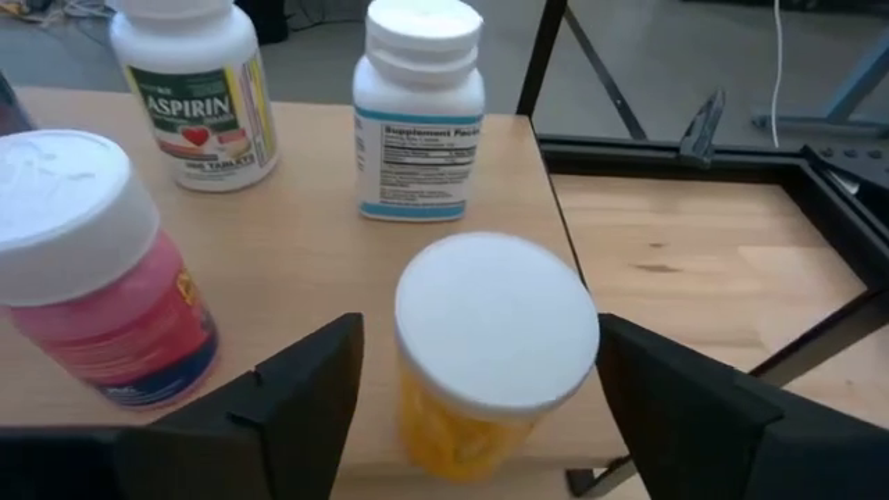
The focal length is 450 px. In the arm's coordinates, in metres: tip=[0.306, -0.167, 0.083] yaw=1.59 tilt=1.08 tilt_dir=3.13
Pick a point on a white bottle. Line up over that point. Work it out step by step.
White bottle: pixel (418, 85)
Spot straight below the gripper: (485, 328)
Error right in the image ≈ -0.020 m
Error up in the image ≈ 0.090 m
Image right, in the arm's axes = (cos(yaw), sin(yaw)) = (cos(1.59), sin(1.59)) = (-0.019, 1.000)
Image up, in the arm's axes = (-sin(yaw), cos(yaw)) = (-1.000, -0.019)
Move = error right * image right + error up * image up = -0.020 * (-0.019, 1.000) + 0.090 * (-1.000, -0.019) = (-0.090, -0.022) m
Goal = tip + move = (0.306, -0.167) + (-0.090, -0.022) = (0.216, -0.189) m
Distance to move = sqrt((-0.090)^2 + (-0.022)^2) = 0.093 m
Already lined up (within 0.02 m)? 0.093 >= 0.02, so no
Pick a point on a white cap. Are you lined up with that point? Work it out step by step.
White cap: pixel (78, 210)
Spot straight below the gripper: (485, 328)
Error right in the image ≈ -0.086 m
Error up in the image ≈ 0.008 m
Image right, in the arm's axes = (cos(yaw), sin(yaw)) = (cos(1.59), sin(1.59)) = (-0.019, 1.000)
Image up, in the arm's axes = (-sin(yaw), cos(yaw)) = (-1.000, -0.019)
Move = error right * image right + error up * image up = -0.086 * (-0.019, 1.000) + 0.008 * (-1.000, -0.019) = (-0.006, -0.086) m
Goal = tip + move = (0.306, -0.167) + (-0.006, -0.086) = (0.300, -0.253) m
Distance to move = sqrt((-0.006)^2 + (-0.086)^2) = 0.086 m
Lined up (within 0.02 m)? 0.086 >= 0.02, so no
